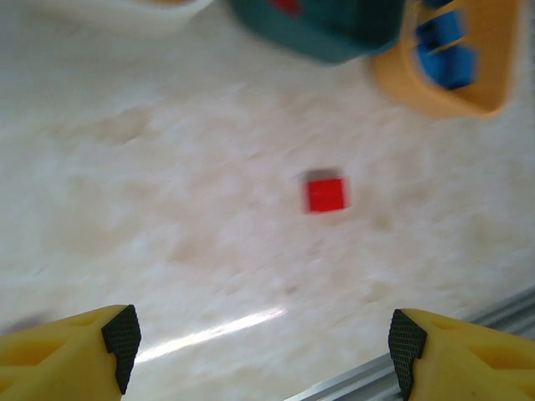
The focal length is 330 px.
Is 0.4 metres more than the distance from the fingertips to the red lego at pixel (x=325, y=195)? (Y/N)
Y
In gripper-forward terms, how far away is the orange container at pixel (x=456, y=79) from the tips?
0.334 metres
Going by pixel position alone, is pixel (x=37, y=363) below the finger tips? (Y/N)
Y
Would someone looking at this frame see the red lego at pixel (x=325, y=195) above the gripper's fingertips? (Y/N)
Y
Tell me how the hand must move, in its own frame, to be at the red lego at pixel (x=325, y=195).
0.059 metres to the right; 0.061 metres down; 0.222 metres forward
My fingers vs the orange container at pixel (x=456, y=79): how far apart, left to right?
0.221 metres to the right
